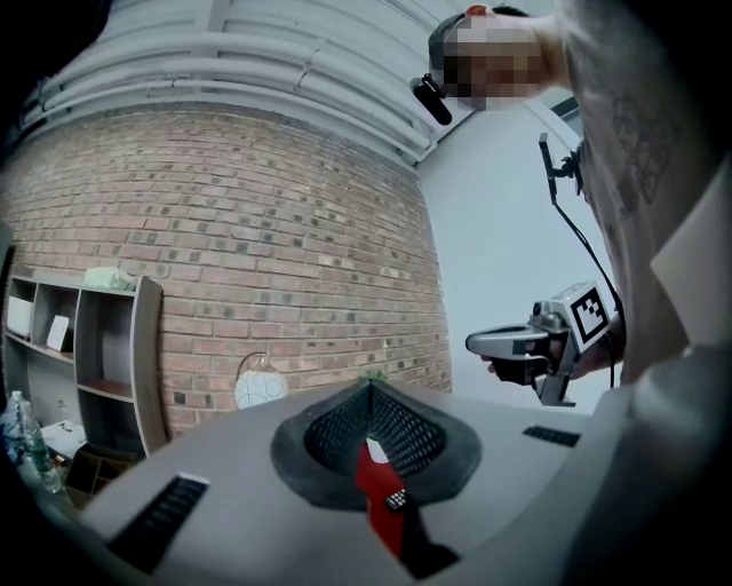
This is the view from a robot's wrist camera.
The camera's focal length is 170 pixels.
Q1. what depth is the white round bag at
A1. 32.5 centimeters

